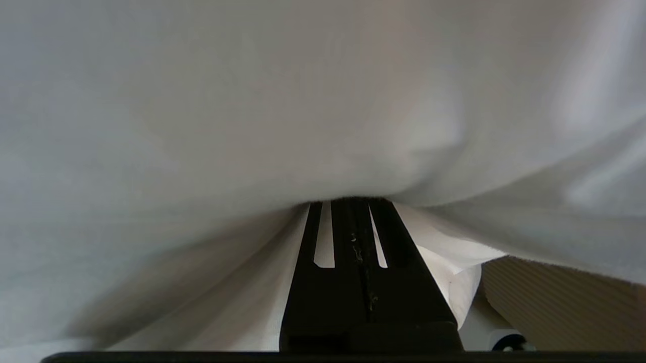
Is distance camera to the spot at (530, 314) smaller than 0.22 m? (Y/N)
N.
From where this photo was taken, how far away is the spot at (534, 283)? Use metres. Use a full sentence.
From the viewpoint of this photo, the spot at (534, 283) is 0.464 m away.
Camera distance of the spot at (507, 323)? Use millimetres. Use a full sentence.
The distance between the lens and the spot at (507, 323) is 580 mm.
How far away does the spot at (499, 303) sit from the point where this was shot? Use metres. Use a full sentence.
Looking through the camera, the spot at (499, 303) is about 0.564 m away.
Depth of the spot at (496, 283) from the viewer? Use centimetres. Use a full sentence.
The z-distance from the camera to the spot at (496, 283) is 55.9 cm.
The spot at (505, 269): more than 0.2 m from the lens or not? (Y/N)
Y.
